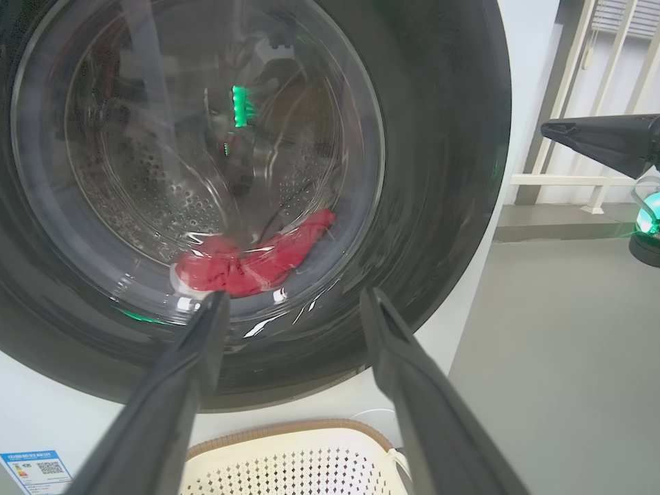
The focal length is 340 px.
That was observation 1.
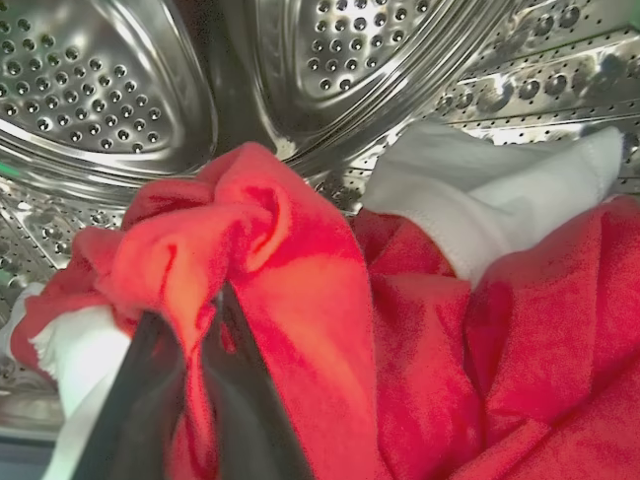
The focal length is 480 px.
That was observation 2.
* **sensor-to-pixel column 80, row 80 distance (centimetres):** 34
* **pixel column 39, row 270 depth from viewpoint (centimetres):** 29
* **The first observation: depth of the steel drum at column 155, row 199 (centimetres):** 36
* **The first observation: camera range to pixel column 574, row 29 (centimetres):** 135
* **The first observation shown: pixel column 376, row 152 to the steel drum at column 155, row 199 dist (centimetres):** 24
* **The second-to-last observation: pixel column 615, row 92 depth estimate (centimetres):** 148
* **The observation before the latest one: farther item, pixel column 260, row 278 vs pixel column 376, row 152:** pixel column 260, row 278
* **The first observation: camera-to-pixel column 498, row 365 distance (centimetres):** 79
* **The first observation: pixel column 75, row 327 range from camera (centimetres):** 29
